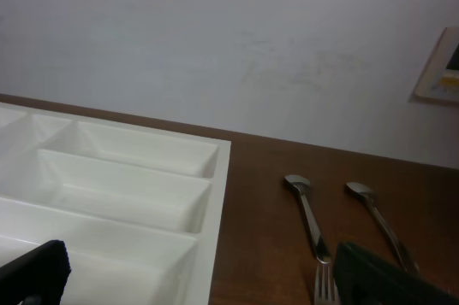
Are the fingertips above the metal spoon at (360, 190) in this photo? No.
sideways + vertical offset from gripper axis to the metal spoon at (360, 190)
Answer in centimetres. It's 26.6 centimetres right and 17.5 centimetres down.
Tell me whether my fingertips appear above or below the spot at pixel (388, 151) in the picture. In the picture, the fingertips are below the spot at pixel (388, 151).
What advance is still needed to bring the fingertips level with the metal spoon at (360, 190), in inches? Around 12.5 inches to go.
